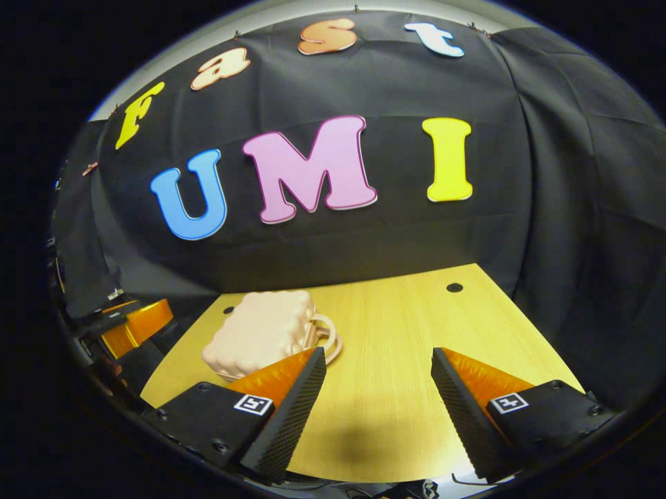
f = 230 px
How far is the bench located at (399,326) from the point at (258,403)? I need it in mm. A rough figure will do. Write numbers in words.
five hundred thirty-nine millimetres

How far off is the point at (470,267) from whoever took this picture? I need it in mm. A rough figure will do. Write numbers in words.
seven hundred twelve millimetres

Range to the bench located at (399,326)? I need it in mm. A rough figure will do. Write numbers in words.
five hundred forty millimetres

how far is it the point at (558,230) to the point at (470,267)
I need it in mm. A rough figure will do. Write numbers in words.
three hundred ninety-two millimetres

